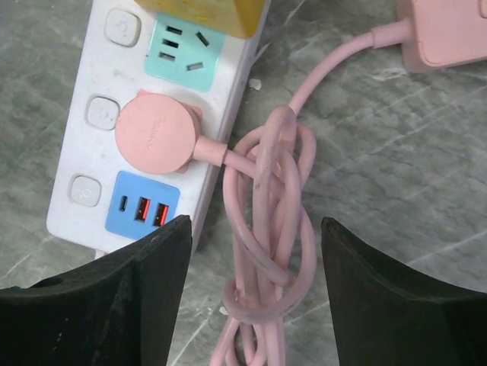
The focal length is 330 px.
If an outpainting tool extended the scene outward past the yellow cube adapter at (231, 17), away from the white power strip at (119, 66), which border would grow, left or right?
Answer:
Right
A pointer held at the yellow cube adapter at (231, 17) should indicate the white power strip at (119, 66). Which way in the image does it aim horizontally, right or left?
Answer:
Left
